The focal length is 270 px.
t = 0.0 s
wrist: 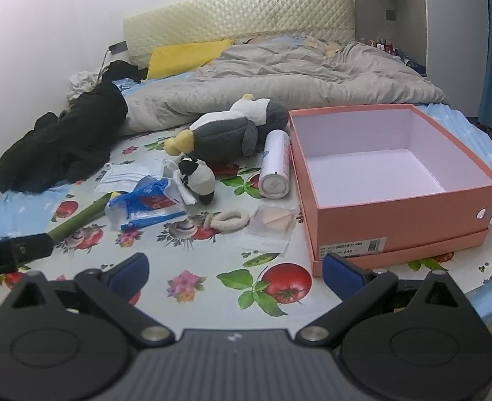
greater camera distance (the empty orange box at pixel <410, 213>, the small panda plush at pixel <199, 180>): the small panda plush
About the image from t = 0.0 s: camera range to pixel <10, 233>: 21.2in
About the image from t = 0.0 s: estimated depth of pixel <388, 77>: 34.5in
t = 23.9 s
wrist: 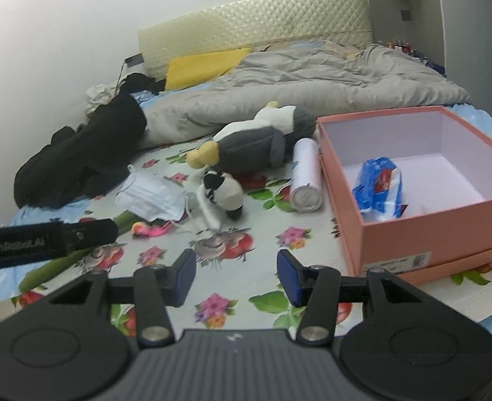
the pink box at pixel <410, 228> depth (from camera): 9.7in
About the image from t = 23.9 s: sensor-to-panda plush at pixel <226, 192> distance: 18.5in
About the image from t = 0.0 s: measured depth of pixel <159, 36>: 70.2in
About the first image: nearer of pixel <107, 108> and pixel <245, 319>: pixel <245, 319>
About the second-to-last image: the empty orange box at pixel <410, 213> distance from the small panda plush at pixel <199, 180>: 14.2in
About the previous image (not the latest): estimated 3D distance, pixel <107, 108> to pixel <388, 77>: 40.4in
